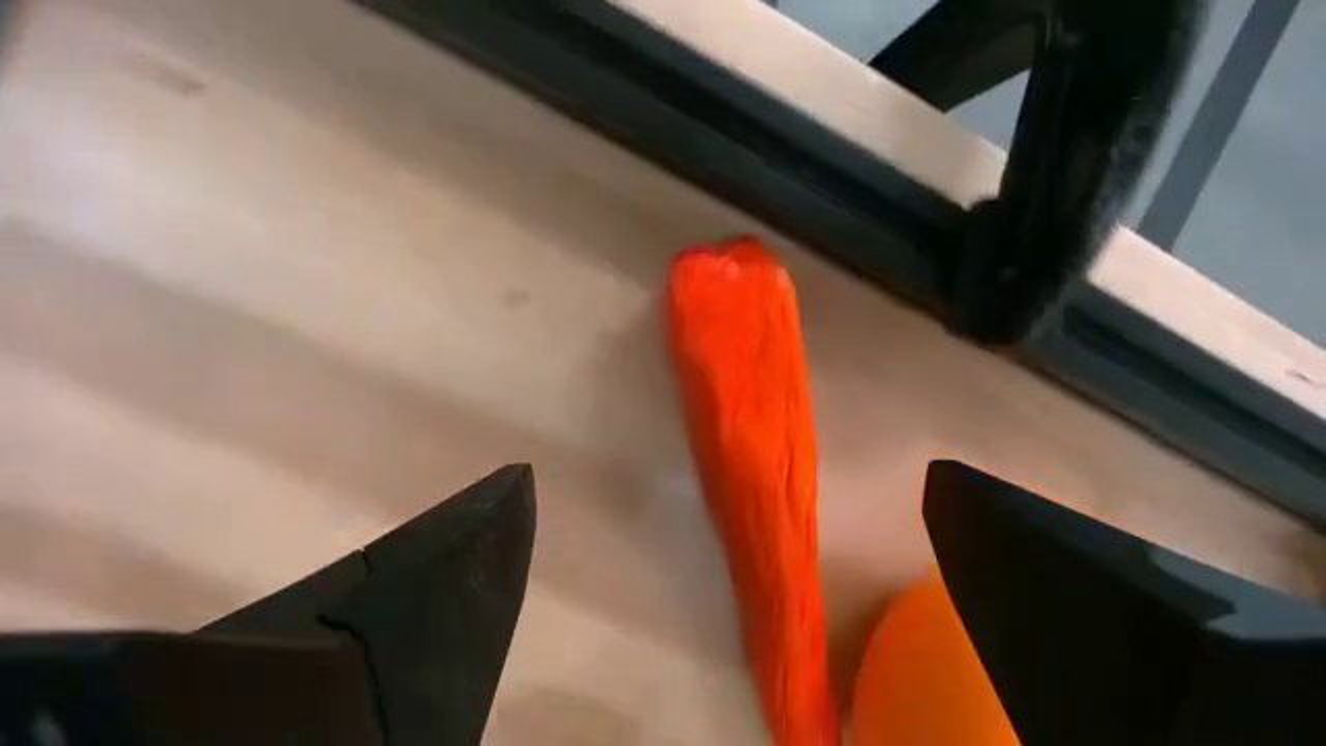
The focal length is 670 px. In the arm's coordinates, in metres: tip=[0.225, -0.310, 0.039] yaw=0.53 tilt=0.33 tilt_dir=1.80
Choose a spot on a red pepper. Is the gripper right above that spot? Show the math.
Red pepper: pixel (751, 481)
Where the gripper would land: (711, 453)
Error right in the image ~ 0.008 m
Error up in the image ~ -0.006 m
Image right, in the arm's axes = (cos(yaw), sin(yaw)) = (cos(0.53), sin(0.53)) = (0.863, 0.506)
Image up, in the arm's axes = (-sin(yaw), cos(yaw)) = (-0.506, 0.863)
Move = error right * image right + error up * image up = 0.008 * (0.863, 0.506) + (-0.006) * (-0.506, 0.863) = (0.010, -0.001) m
Target = tip + move = (0.225, -0.310) + (0.010, -0.001) = (0.235, -0.311) m
Distance to move = sqrt(0.010**2 + (-0.001)**2) = 0.010 m
Lined up (within 0.02 m)? 0.010 < 0.02, so yes
